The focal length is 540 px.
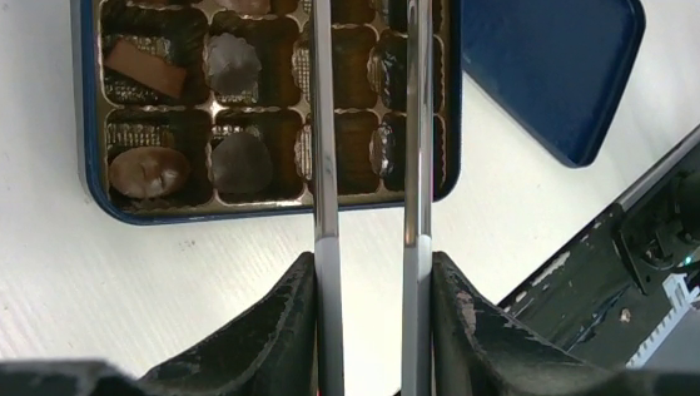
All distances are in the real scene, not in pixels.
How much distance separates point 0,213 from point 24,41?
8.1 centimetres

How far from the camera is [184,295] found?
284 mm

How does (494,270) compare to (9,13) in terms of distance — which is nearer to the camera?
(9,13)

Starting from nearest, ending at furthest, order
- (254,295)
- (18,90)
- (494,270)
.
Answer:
(18,90) → (254,295) → (494,270)

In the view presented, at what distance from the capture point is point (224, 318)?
0.292 meters

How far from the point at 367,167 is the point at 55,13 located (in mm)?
168

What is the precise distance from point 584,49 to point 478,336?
16.64 inches

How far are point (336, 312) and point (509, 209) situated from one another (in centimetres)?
29.2

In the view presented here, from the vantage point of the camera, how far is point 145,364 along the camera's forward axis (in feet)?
0.896

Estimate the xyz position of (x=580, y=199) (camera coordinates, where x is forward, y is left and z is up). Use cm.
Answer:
(42.6, -18.7, -0.2)

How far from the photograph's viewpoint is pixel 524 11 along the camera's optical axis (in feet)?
1.350

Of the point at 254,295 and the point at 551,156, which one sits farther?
the point at 551,156

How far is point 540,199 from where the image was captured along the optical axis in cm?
40.6

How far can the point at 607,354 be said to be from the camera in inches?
16.57

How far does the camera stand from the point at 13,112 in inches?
10.09

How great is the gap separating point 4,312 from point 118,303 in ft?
0.151

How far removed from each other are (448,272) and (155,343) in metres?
0.202

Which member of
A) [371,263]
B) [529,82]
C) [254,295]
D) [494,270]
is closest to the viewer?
[254,295]

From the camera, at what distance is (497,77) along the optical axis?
0.393 meters

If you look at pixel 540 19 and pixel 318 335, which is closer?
pixel 318 335

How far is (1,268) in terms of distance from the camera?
24.9 centimetres

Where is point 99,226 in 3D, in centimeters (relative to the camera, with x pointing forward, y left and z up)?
(26.9, 12.0, -1.4)

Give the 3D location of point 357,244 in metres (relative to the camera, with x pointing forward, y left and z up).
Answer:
(0.331, -0.005, -0.029)
